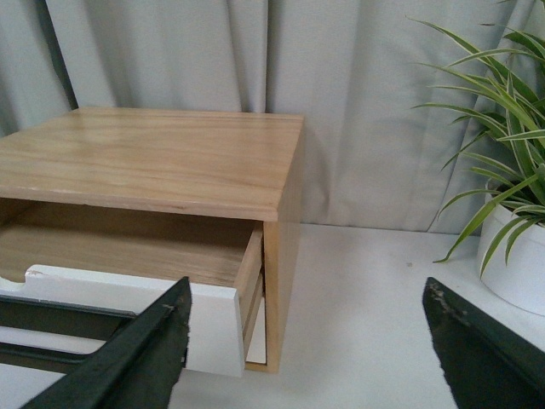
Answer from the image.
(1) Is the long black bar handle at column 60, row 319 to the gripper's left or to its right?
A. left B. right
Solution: A
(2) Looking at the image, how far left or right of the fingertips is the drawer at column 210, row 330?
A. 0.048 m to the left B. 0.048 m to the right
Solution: A
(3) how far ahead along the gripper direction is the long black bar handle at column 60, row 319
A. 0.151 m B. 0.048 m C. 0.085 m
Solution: C
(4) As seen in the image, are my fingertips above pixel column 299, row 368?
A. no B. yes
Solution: B
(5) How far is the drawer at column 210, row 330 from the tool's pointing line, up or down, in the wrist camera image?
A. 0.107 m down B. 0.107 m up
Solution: A
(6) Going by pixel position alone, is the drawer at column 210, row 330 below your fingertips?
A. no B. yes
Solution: B
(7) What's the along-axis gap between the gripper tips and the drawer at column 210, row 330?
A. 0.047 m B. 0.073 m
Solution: B
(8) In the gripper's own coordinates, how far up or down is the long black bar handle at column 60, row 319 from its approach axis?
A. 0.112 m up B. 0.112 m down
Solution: B
